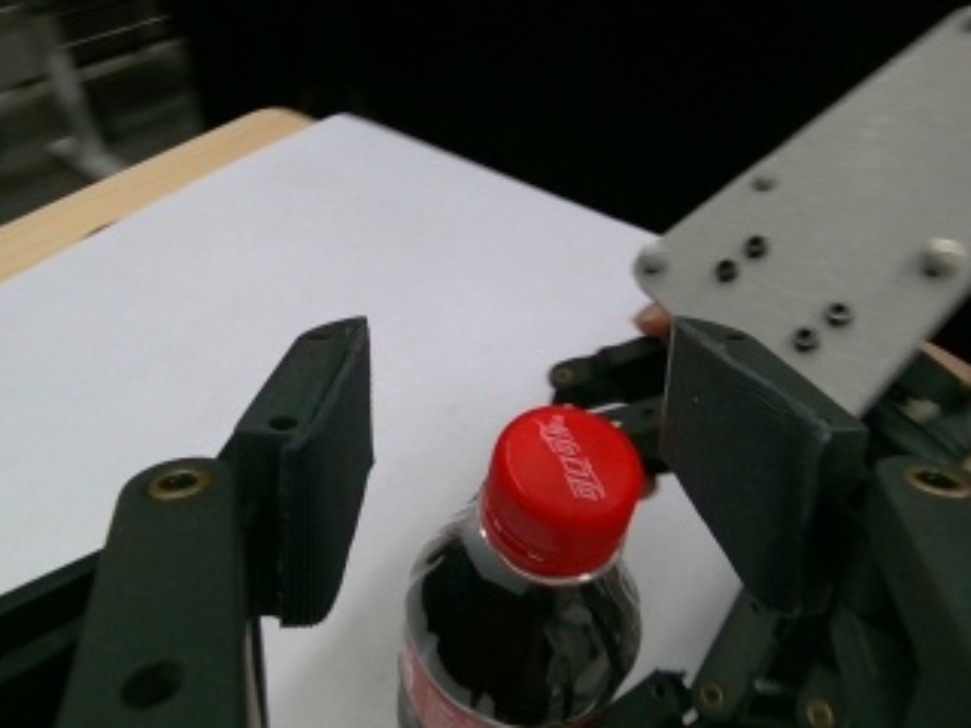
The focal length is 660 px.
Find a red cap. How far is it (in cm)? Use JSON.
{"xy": [562, 486], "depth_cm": 12.8}
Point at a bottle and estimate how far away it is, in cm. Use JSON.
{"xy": [523, 623], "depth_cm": 14.8}
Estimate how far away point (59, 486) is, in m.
0.336
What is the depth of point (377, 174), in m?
0.565
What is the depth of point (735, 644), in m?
0.160
